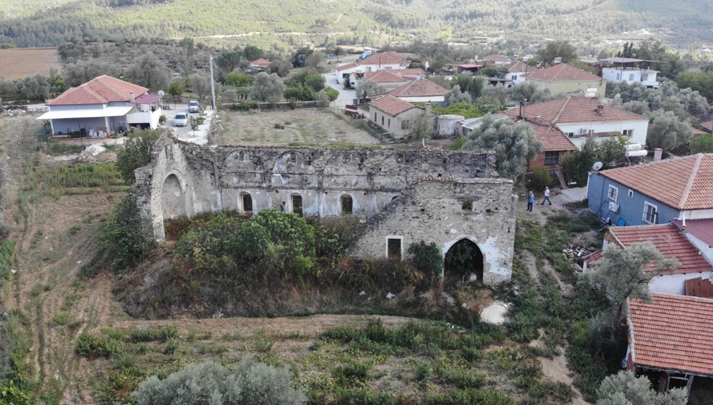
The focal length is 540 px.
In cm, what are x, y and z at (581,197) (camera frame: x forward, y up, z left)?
(2892, 29, -1201)

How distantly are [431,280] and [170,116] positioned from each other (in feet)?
113

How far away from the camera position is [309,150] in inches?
914

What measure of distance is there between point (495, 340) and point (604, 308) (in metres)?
4.23

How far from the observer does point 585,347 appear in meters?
15.9

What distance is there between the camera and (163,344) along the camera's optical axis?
16231 millimetres

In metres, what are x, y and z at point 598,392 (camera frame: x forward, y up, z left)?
(13.11, -4.61, -5.85)

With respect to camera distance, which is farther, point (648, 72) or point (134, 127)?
point (648, 72)

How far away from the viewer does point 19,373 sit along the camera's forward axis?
47.2 feet

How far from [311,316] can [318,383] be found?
13.5 ft

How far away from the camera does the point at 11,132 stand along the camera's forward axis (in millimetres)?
39231

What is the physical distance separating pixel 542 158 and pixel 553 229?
8559 mm

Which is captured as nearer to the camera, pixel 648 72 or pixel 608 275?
pixel 608 275

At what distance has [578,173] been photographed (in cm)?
3023

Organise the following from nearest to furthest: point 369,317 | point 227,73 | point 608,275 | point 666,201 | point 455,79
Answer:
point 608,275 < point 369,317 < point 666,201 < point 455,79 < point 227,73

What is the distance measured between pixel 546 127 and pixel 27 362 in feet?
97.2

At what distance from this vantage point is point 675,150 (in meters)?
38.3

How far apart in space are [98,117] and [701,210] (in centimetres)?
3686

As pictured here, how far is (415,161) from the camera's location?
23.0 metres

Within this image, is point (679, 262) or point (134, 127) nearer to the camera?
point (679, 262)

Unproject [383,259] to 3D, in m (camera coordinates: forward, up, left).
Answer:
(19.87, -2.10, -1.00)

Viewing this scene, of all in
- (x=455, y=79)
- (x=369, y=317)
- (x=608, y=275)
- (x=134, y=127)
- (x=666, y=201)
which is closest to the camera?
(x=608, y=275)

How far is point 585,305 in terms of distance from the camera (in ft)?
59.4
